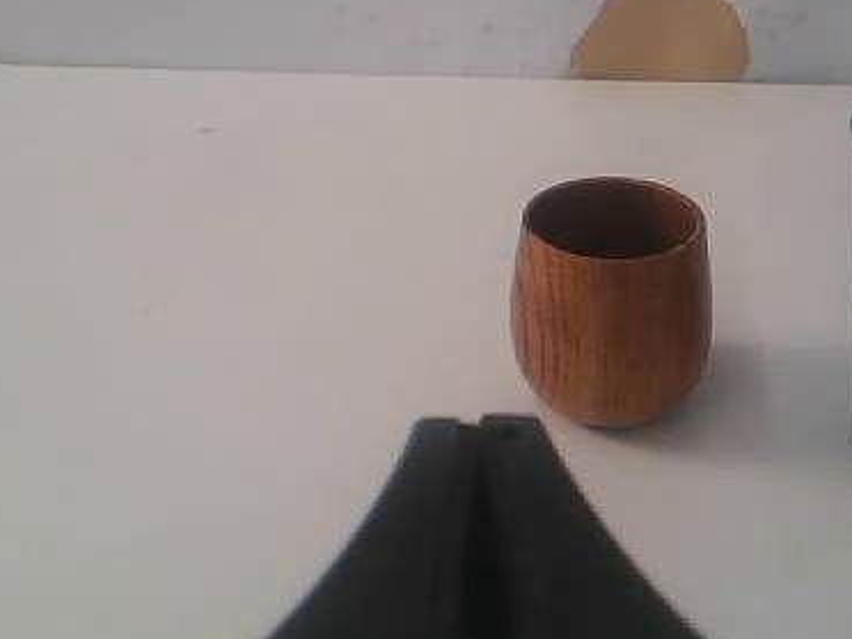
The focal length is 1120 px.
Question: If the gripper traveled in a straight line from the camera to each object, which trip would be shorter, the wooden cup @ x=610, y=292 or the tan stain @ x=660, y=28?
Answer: the wooden cup

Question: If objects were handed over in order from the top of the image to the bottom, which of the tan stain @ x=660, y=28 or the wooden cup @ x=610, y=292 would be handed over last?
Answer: the wooden cup

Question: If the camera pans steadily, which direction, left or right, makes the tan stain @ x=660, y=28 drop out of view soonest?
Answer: left

